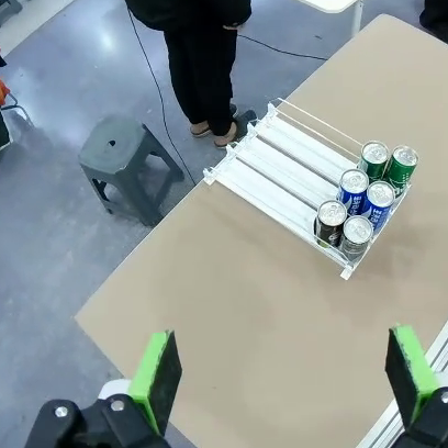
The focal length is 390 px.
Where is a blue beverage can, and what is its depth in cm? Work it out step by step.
Position in the image: (354, 181)
Edges: (339, 189), (365, 195)
Size in pixels = √((365 - 339)² + (195 - 189)²) = 27 px
True size ≈ 4.7 cm
Depth = focal length · true size / size in pixels = 390 · 4.7 / 27 = 67.9 cm
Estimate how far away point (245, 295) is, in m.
0.758
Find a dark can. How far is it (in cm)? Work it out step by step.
Position in the image: (332, 214)
Edges: (315, 219), (342, 226)
Size in pixels = √((342 - 315)² + (226 - 219)²) = 28 px
True size ≈ 4.8 cm
Depth = focal length · true size / size in pixels = 390 · 4.8 / 28 = 66.9 cm
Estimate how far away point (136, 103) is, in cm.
213.1
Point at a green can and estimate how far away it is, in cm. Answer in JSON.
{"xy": [376, 154], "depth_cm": 71.7}
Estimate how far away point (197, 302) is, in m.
0.754
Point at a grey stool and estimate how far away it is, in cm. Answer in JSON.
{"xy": [114, 152], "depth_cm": 147.4}
